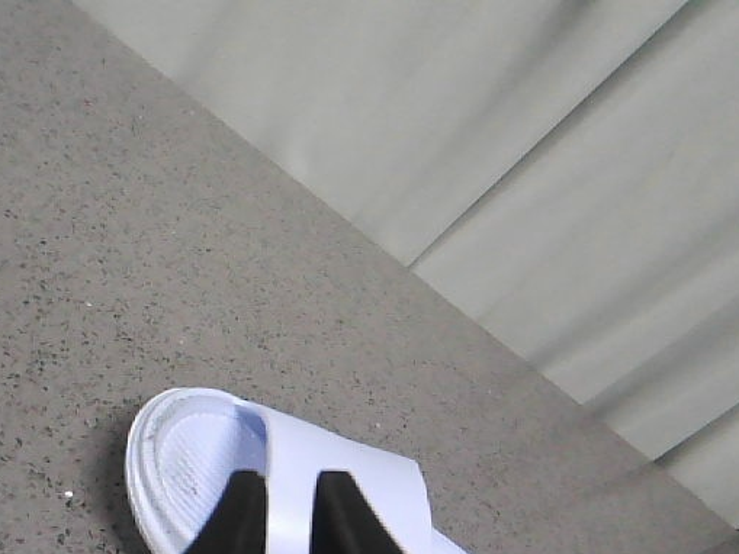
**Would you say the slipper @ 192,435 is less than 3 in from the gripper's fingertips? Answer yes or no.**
No.

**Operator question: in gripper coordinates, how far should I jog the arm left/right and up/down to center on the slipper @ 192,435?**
1.5 in to the left / 2.9 in down.

